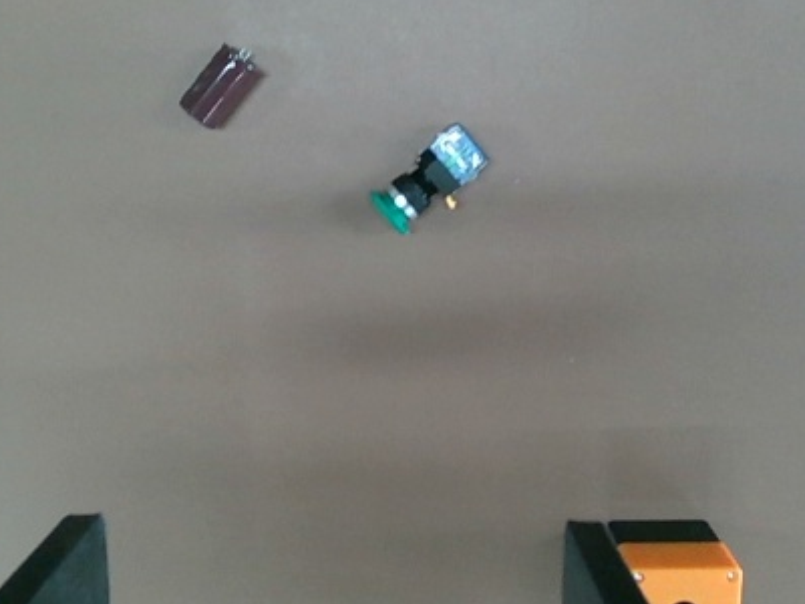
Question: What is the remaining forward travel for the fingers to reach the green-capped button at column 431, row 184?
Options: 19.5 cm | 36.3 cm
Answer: 36.3 cm

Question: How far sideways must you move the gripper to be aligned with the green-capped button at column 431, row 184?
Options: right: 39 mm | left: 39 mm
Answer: right: 39 mm

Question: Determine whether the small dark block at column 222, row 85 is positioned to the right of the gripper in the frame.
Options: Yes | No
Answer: No

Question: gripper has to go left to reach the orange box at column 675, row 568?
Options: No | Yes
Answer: No

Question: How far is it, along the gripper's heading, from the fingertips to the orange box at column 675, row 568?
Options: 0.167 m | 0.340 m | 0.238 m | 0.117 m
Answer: 0.340 m

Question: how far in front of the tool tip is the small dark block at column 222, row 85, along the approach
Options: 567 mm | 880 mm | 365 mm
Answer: 365 mm

